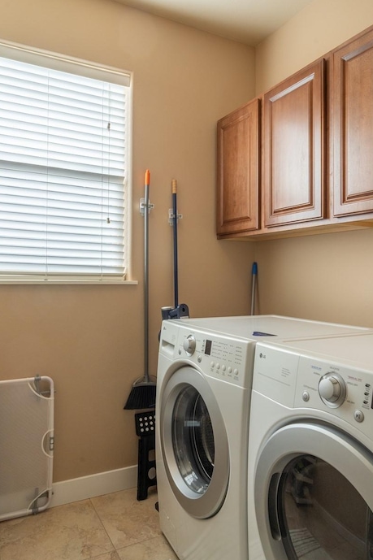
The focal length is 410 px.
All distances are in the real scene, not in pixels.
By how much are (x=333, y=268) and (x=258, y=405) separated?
1185mm

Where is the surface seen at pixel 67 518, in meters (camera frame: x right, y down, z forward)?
(-0.58, 1.16, 2.04)

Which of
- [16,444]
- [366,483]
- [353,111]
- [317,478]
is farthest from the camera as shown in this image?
[16,444]

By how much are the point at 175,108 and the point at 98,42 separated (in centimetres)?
56

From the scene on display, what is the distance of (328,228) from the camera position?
6.94 feet

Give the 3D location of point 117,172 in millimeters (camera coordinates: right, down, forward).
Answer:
(-400, -623, 2339)

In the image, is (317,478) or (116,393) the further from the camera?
(116,393)

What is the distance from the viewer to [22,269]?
6.86 ft

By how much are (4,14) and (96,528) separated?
8.36 ft

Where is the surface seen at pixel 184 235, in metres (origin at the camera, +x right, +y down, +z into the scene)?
(-0.01, -0.28, 2.51)

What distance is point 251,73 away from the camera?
2.76m

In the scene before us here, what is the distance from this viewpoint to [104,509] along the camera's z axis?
83.6 inches

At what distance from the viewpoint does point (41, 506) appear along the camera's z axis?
6.83ft

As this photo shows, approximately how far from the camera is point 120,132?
2355 millimetres

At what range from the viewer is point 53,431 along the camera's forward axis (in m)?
2.10

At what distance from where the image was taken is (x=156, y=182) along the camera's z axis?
2.42m

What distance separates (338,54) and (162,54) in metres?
1.15

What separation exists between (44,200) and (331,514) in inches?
73.4

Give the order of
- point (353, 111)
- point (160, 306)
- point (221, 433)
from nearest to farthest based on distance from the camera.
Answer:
point (221, 433)
point (353, 111)
point (160, 306)

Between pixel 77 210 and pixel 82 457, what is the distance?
4.40ft

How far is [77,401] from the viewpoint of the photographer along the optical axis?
221cm

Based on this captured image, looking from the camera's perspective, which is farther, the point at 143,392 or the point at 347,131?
the point at 143,392

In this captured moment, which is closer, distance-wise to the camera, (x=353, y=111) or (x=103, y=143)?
(x=353, y=111)
